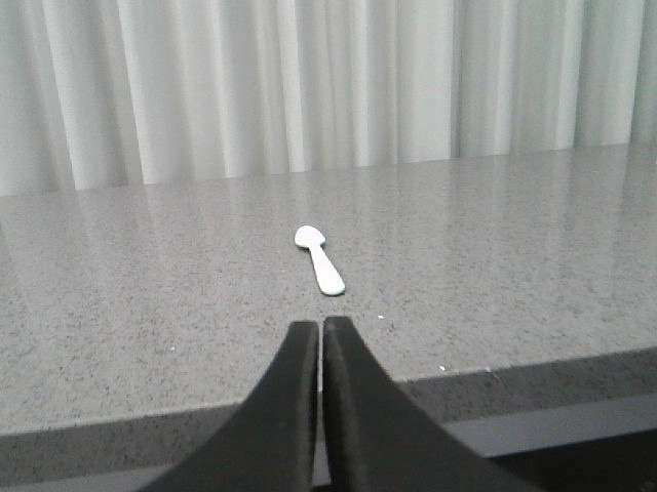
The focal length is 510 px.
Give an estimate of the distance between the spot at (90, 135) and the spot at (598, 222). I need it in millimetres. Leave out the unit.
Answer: 781
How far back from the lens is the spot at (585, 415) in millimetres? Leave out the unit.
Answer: 366
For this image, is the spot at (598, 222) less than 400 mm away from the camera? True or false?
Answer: false
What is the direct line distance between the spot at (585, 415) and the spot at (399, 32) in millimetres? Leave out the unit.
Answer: 725
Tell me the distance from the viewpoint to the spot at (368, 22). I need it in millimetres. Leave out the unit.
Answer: 860
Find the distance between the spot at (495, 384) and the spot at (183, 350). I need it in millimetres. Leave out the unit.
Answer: 216
